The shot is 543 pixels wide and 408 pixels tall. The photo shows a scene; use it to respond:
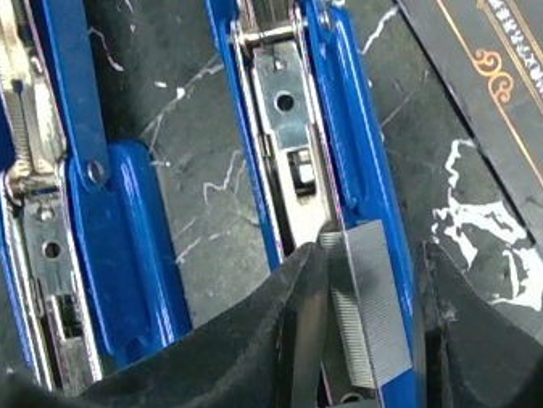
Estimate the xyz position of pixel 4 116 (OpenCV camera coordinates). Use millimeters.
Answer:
(-59, -20, 171)

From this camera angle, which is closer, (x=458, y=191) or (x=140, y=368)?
(x=140, y=368)

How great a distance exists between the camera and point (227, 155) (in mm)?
184

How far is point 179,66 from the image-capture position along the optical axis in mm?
183

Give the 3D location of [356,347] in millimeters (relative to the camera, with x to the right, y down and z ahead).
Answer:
(19, 31, 154)

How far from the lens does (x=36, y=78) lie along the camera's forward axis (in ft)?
0.557

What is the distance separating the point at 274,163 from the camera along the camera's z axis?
155 millimetres

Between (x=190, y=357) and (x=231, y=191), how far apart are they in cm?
9.8

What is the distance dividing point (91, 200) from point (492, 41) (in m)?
0.098

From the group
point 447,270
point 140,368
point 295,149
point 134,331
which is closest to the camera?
point 140,368

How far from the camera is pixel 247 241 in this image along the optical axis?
18.5 centimetres

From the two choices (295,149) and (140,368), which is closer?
(140,368)

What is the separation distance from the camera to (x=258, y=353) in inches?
3.50

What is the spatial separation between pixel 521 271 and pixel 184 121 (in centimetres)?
9.4

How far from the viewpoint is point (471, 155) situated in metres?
0.169

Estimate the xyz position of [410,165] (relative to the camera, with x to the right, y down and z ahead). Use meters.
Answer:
(0.035, -0.010, 0.173)

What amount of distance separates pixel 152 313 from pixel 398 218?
0.066 m

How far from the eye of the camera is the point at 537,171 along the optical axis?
0.156m

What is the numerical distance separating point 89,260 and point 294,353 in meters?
0.067

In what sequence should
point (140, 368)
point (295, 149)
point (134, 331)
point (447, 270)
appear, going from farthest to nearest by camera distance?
point (134, 331) → point (295, 149) → point (447, 270) → point (140, 368)

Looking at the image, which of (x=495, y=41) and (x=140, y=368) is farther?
(x=495, y=41)

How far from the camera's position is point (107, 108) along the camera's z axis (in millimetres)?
190

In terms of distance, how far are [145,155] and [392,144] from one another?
0.206ft
